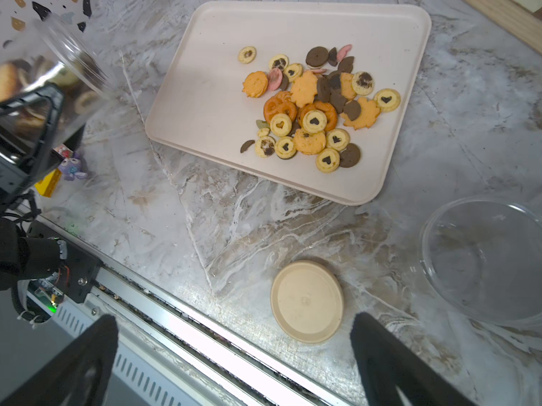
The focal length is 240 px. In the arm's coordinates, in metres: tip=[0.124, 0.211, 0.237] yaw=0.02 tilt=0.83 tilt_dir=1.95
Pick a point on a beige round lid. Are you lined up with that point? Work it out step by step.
Beige round lid: pixel (306, 297)
Where the gripper would land if lowered vertically: (300, 289)
Gap right in the picture ≈ 0.006 m
Gap up in the picture ≈ -0.008 m
Picture right, in the arm's axes = (cos(yaw), sin(yaw)) = (cos(0.02), sin(0.02)) = (1.000, 0.020)
Picture up, in the arm's axes = (-sin(yaw), cos(yaw)) = (-0.020, 1.000)
Move = gap right * picture right + gap up * picture up = 0.006 * (1.000, 0.020) + (-0.008) * (-0.020, 1.000) = (0.006, -0.008) m
Goal = tip + move = (0.124, 0.211) + (0.006, -0.008) = (0.130, 0.203) m
Distance to move = sqrt(0.006^2 + (-0.008)^2) = 0.010 m
Lined up (within 0.02 m)? 0.010 < 0.02, so yes
